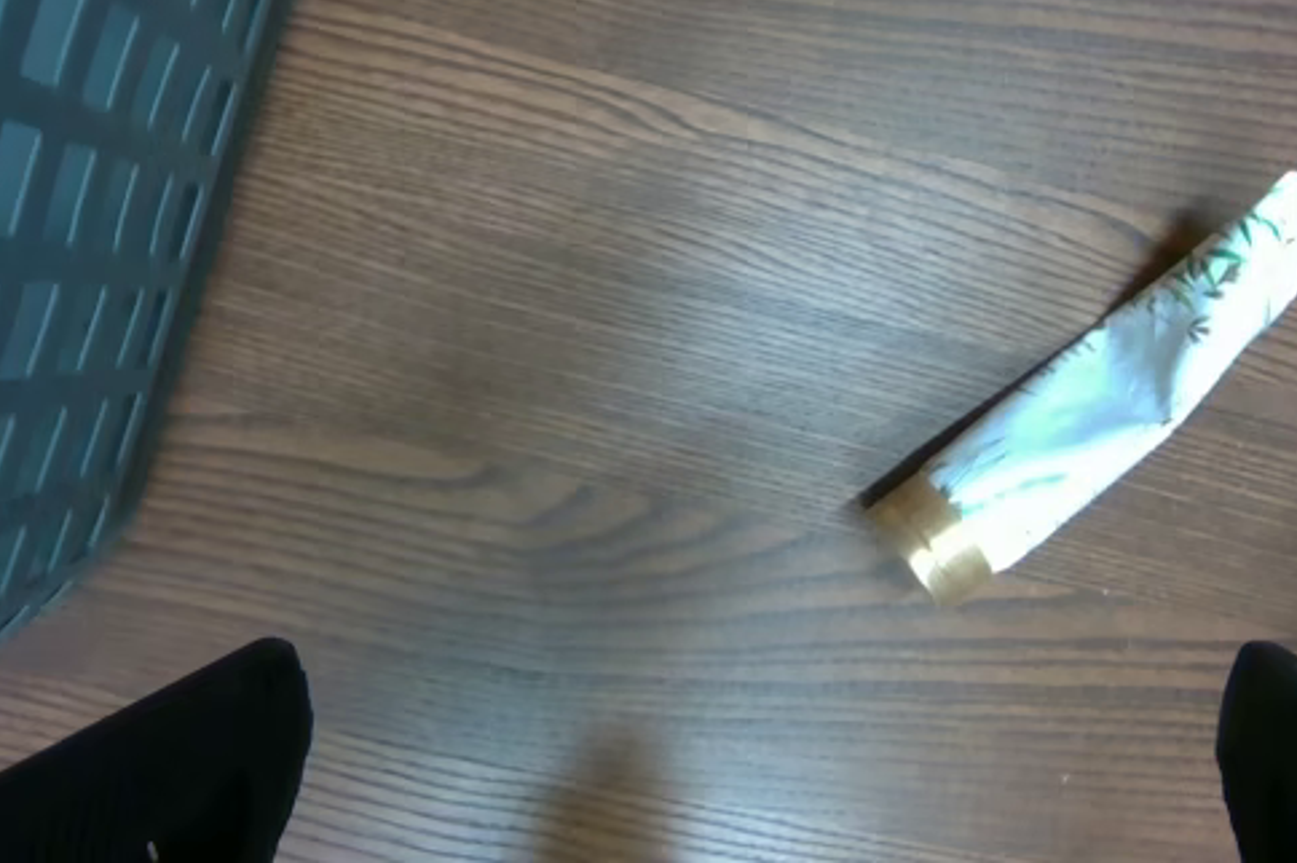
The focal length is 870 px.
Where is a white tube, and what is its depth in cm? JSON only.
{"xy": [1083, 419], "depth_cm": 33.9}
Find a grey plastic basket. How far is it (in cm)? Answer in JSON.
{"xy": [89, 9], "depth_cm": 20.2}
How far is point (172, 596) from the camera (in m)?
0.336
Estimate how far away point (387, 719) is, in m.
0.345
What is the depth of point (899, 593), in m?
0.362
